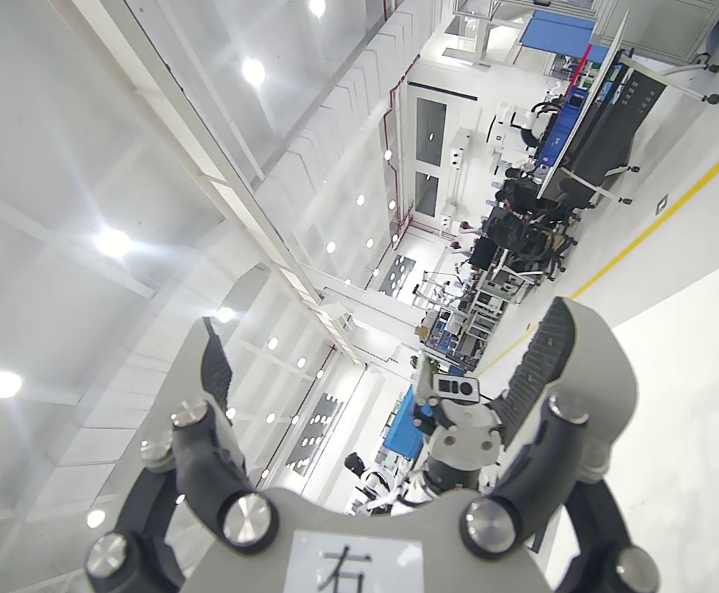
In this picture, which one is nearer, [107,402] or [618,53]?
[618,53]

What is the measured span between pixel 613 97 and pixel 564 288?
82.12 inches

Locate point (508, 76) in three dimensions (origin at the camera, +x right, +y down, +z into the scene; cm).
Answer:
(231.7, -340.5, 494.8)

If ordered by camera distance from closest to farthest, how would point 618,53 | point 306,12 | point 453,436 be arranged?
point 453,436, point 618,53, point 306,12

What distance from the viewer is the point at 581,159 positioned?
2802 millimetres

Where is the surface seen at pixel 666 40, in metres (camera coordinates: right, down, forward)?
(2.167, -1.808, 2.108)

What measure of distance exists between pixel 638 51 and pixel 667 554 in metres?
3.252

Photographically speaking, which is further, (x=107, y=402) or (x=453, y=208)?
(x=453, y=208)

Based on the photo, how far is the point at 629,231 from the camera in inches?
103.39

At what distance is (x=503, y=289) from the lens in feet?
18.851

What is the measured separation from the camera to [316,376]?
739.6 cm

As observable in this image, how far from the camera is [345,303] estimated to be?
19.315 feet

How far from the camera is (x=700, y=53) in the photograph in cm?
208.2

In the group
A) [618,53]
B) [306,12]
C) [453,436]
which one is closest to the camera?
[453,436]

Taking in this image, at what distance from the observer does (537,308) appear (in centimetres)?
443.8

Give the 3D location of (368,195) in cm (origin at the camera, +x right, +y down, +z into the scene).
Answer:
(23.6, -201.5, 654.5)

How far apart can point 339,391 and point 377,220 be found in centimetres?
380.6

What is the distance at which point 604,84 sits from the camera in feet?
7.163

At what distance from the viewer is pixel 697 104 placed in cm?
211.3

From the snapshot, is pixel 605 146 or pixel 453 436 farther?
pixel 605 146

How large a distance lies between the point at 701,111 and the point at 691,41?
52.1 centimetres

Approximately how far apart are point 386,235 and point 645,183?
4.926 m

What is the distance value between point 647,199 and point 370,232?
4.978m
